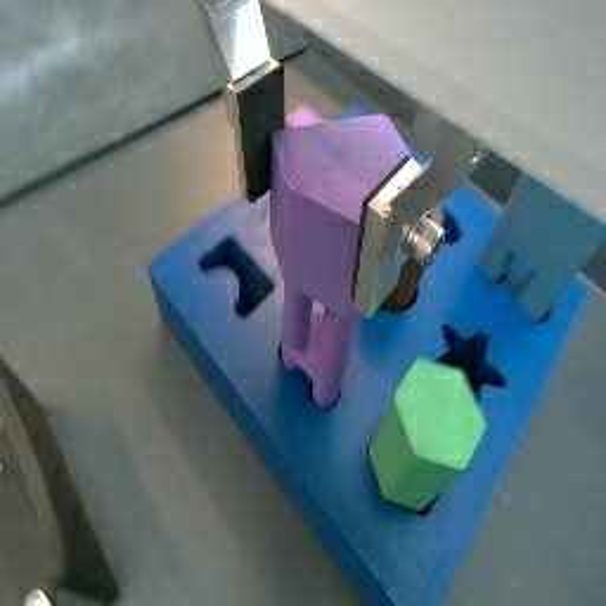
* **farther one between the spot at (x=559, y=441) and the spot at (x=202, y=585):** the spot at (x=559, y=441)
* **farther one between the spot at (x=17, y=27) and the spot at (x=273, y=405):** the spot at (x=17, y=27)
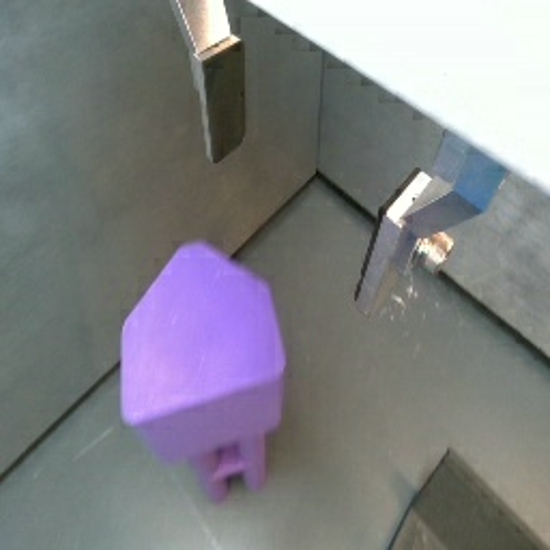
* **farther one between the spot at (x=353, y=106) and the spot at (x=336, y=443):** the spot at (x=353, y=106)
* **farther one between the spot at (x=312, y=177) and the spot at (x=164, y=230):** the spot at (x=312, y=177)
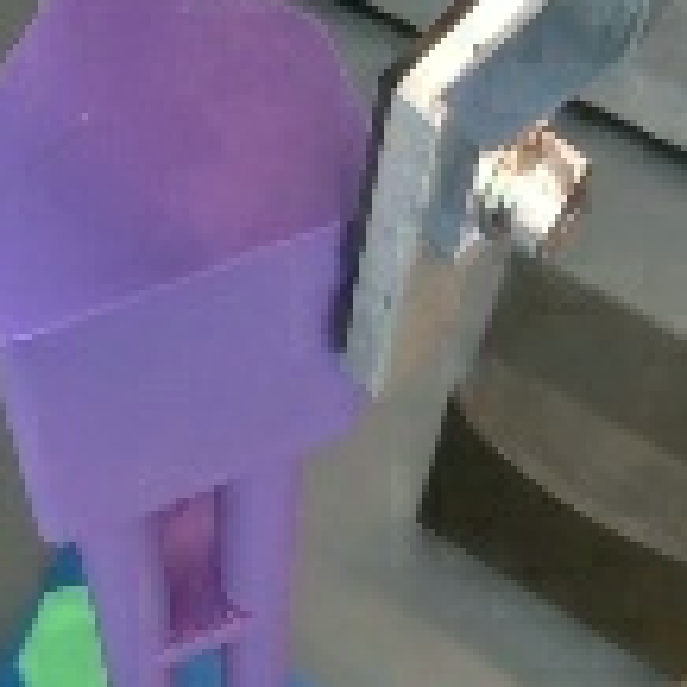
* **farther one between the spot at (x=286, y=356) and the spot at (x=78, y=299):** the spot at (x=286, y=356)
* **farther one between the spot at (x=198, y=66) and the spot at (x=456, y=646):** the spot at (x=456, y=646)
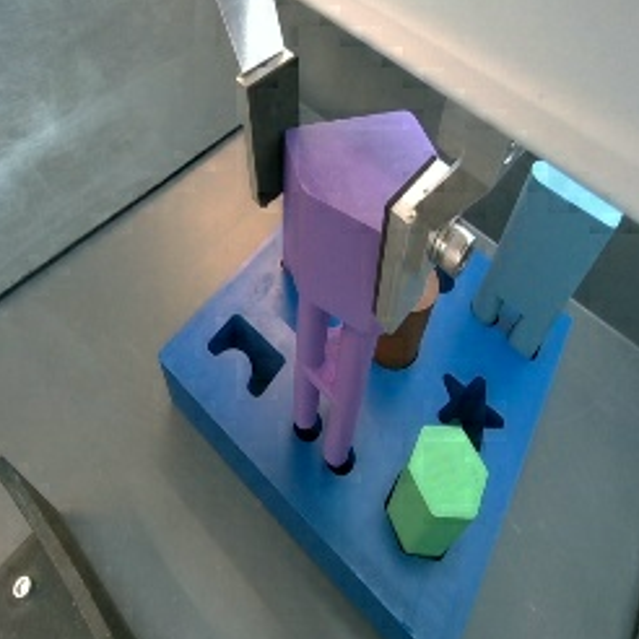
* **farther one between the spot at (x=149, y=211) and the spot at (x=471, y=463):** the spot at (x=149, y=211)
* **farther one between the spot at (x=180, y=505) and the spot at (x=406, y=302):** the spot at (x=180, y=505)
